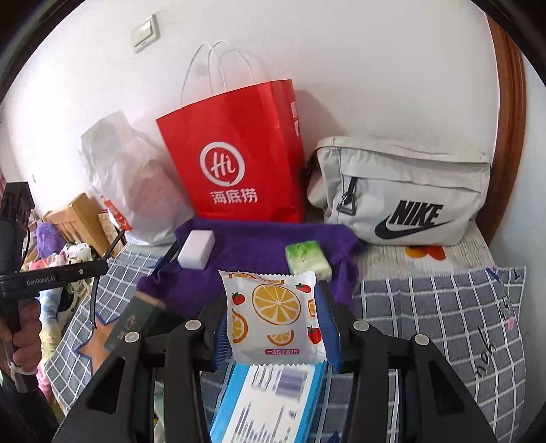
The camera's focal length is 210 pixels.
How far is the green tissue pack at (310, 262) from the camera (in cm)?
30.9
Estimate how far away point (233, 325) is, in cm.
9.1
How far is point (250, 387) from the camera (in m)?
0.162
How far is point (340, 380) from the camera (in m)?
0.194
